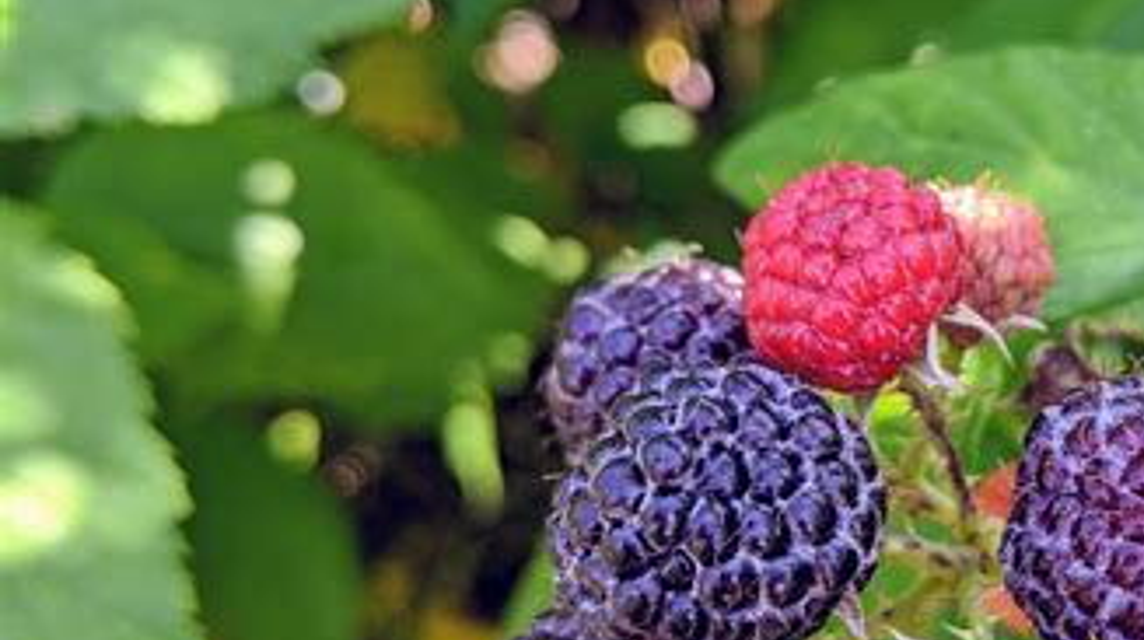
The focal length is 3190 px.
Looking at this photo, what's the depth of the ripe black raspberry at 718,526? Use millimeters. 135
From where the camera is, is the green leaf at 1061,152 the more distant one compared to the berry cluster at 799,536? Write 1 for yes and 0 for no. 1
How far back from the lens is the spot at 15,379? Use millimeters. 194
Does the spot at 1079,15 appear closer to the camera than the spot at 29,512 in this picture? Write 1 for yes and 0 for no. 0
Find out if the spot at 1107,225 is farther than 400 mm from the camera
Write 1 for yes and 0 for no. 0
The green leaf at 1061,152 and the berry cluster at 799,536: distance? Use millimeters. 40
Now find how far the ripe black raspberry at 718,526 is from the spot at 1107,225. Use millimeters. 40
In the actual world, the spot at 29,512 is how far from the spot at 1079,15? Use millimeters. 81
